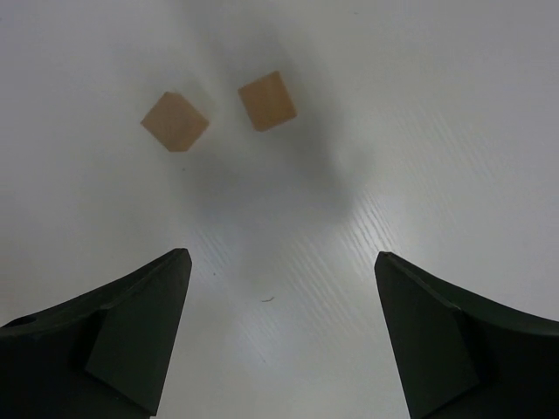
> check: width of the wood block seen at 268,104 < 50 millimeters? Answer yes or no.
Yes.
